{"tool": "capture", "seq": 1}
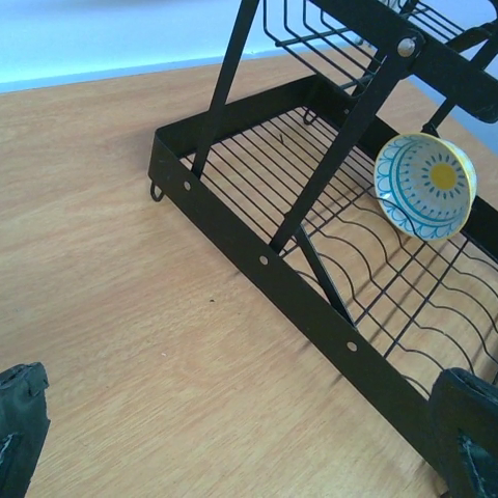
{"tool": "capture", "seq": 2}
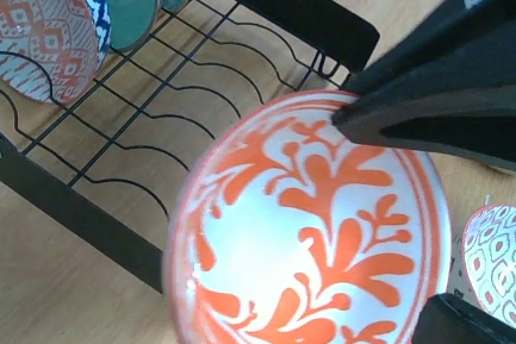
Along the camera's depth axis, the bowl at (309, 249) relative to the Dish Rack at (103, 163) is closer.
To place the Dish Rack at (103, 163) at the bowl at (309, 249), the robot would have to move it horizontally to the right in the image.
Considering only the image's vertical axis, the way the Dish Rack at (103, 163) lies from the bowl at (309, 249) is up.
